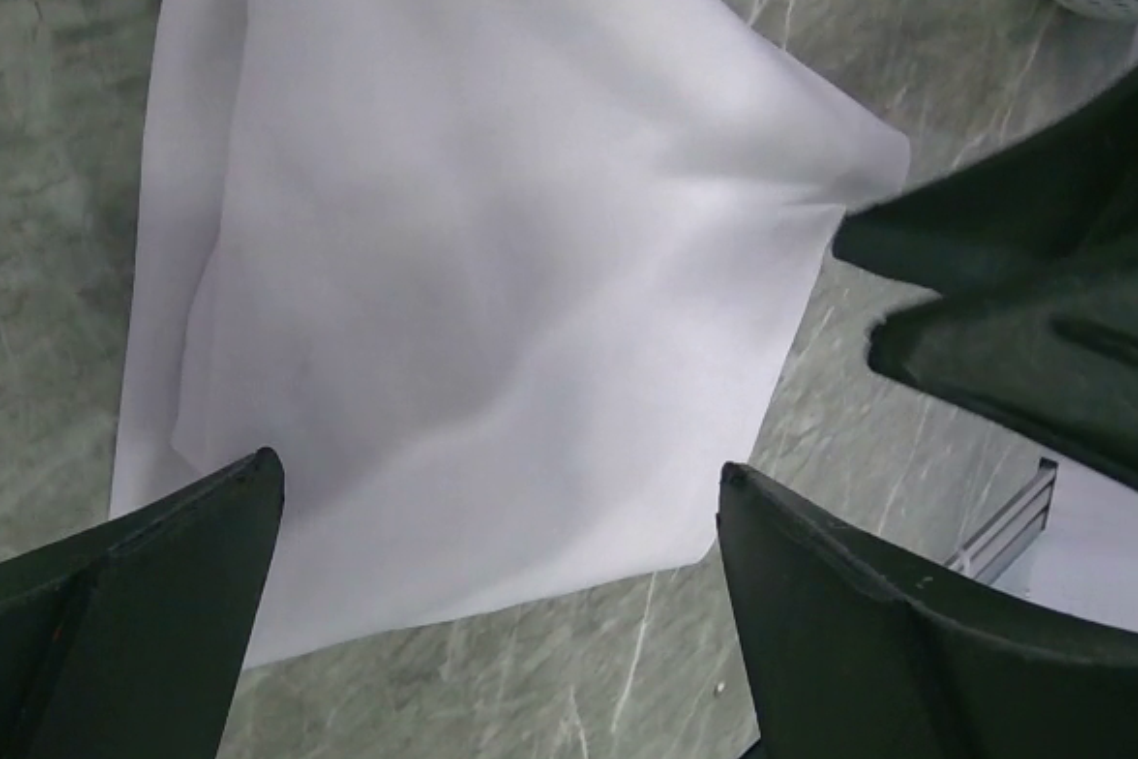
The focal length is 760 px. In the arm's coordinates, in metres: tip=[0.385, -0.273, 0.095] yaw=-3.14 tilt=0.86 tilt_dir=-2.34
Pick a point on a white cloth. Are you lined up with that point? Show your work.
White cloth: at (494, 206)
Going straight down, the gripper lands at: (387, 415)
Gap right in the picture ≈ 0.033 m
Gap up in the picture ≈ 0.047 m
Picture right, in the arm's axes = (cos(yaw), sin(yaw)) = (cos(-3.14), sin(-3.14)) = (-1.000, -0.002)
Picture up, in the arm's axes = (-sin(yaw), cos(yaw)) = (0.002, -1.000)
Move = gap right * picture right + gap up * picture up = 0.033 * (-1.000, -0.002) + 0.047 * (0.002, -1.000) = (-0.033, -0.047) m
Target = tip + move = (0.385, -0.273) + (-0.033, -0.047) = (0.352, -0.320) m
Distance to move = sqrt((-0.033)^2 + (-0.047)^2) = 0.057 m
Lined up (within 0.02 m)? 0.057 >= 0.02, so no
